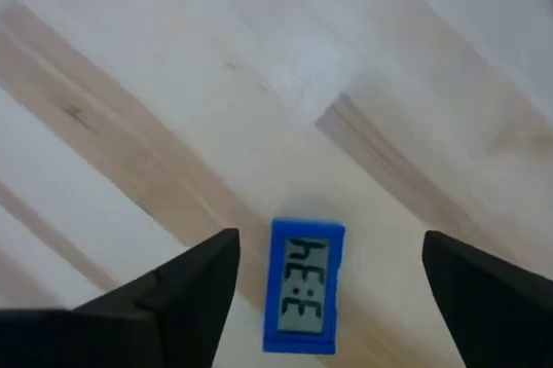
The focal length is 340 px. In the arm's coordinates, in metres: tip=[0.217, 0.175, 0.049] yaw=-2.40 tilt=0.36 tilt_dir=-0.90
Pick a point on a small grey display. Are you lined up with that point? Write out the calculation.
Small grey display: at (305, 286)
Where the gripper would land: (320, 224)
Offset right in the image ≈ -0.007 m
Offset up in the image ≈ -0.030 m
Image right, in the arm's axes = (cos(yaw), sin(yaw)) = (cos(-2.40), sin(-2.40)) = (-0.737, -0.675)
Image up, in the arm's axes = (-sin(yaw), cos(yaw)) = (0.675, -0.737)
Move = offset right · image right + offset up · image up = -0.007 · (-0.737, -0.675) + (-0.030) · (0.675, -0.737) = (-0.015, 0.027) m
Goal = tip + move = (0.217, 0.175) + (-0.015, 0.027) = (0.202, 0.202) m
Distance to move = √((-0.015)² + 0.027²) = 0.031 m
Lined up (within 0.02 m)? 0.031 ≥ 0.02, so no
